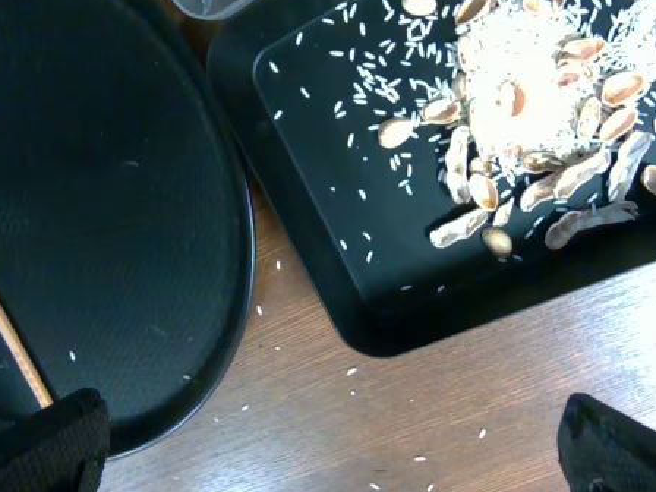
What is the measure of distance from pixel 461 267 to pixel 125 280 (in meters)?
0.215

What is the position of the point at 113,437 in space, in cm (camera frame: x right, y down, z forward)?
(-15.6, 13.9, 34.6)

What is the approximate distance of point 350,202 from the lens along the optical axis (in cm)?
27.5

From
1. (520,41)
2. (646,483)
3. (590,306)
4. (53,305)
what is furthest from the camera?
(53,305)

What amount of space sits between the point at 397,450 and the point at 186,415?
143mm

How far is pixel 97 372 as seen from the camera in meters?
0.340

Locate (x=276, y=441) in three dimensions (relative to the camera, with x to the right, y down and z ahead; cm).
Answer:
(-3.6, 13.7, 33.4)

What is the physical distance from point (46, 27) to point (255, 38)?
0.130 m

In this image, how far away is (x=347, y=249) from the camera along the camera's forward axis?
0.283 meters

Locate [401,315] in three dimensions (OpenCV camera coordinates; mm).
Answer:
(45, 42, 286)

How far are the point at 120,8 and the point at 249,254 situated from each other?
156 millimetres

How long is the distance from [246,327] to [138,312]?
75 millimetres

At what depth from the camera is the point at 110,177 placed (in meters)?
0.296

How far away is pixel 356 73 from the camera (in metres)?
0.256

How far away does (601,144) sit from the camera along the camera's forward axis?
0.795 ft

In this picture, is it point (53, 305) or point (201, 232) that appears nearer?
point (201, 232)

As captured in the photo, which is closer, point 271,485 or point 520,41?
point 520,41

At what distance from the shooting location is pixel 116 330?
1.072ft

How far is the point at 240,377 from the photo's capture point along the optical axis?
32.4 centimetres

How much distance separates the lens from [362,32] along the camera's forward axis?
9.83 inches

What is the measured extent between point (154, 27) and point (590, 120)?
9.42 inches

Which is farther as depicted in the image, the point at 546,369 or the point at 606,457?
the point at 546,369

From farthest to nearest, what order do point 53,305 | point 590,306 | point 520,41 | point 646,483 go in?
point 53,305 → point 590,306 → point 520,41 → point 646,483
